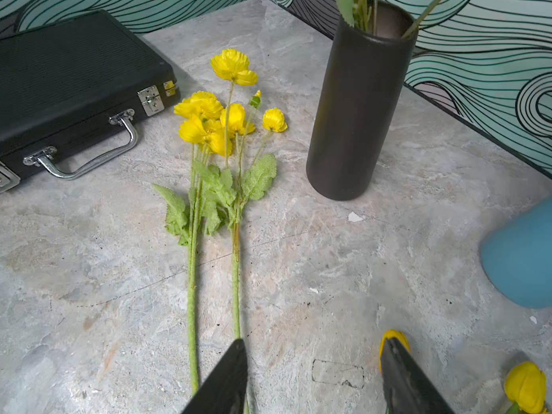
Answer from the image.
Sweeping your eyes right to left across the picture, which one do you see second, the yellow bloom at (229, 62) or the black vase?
the yellow bloom
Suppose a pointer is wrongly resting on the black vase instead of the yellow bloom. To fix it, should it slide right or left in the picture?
left
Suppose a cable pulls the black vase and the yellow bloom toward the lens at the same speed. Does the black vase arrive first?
yes
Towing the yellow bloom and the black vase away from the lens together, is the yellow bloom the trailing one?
no
